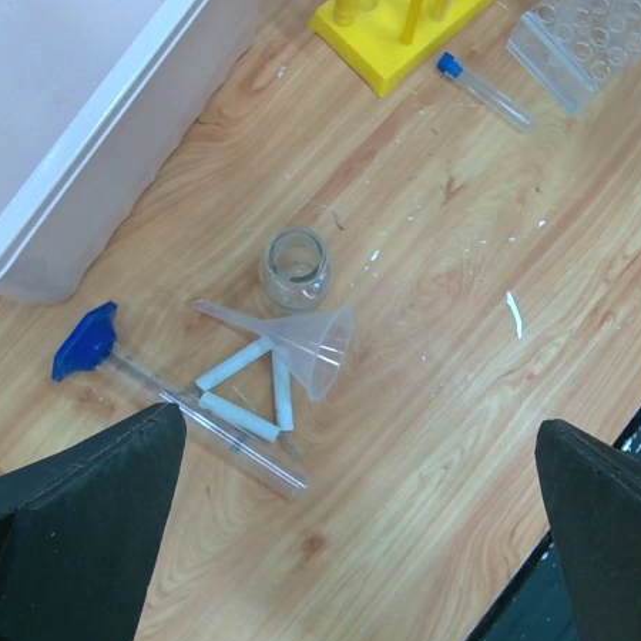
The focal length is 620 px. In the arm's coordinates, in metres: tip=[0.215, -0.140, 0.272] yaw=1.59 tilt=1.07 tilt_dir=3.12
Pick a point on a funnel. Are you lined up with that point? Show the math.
Funnel: at (309, 336)
Where the gripper would land, going straight down: (327, 450)
Error right in the picture ≈ -0.014 m
Error up in the picture ≈ 0.071 m
Picture right, in the arm's axes = (cos(yaw), sin(yaw)) = (cos(1.59), sin(1.59)) = (-0.019, 1.000)
Picture up, in the arm's axes = (-sin(yaw), cos(yaw)) = (-1.000, -0.019)
Move = error right × picture right + error up × picture up = -0.014 × (-0.019, 1.000) + 0.071 × (-1.000, -0.019) = (-0.071, -0.015) m
New position = tip + move = (0.215, -0.140) + (-0.071, -0.015) = (0.144, -0.155) m
Distance to move = √((-0.071)² + (-0.015)²) = 0.073 m
Lined up (within 0.02 m)? 0.073 ≥ 0.02, so no
